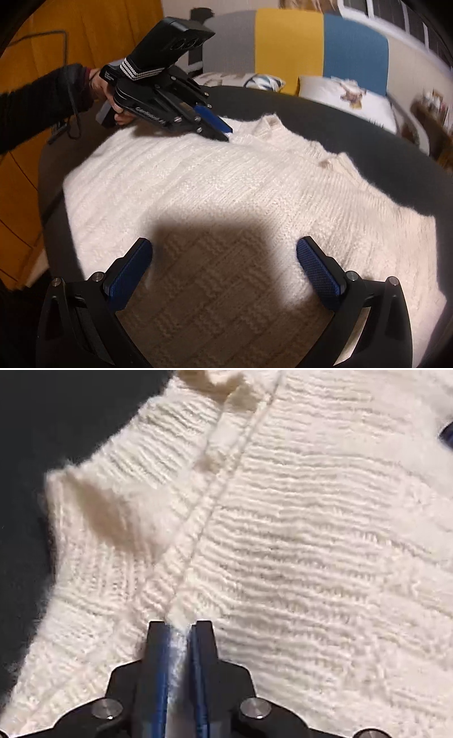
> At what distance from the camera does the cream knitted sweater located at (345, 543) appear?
about 14.0 centimeters
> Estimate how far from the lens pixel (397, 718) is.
about 10.9 centimeters
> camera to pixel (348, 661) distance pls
about 11.9 centimeters
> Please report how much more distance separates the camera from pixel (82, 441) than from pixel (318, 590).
about 5.3 centimeters
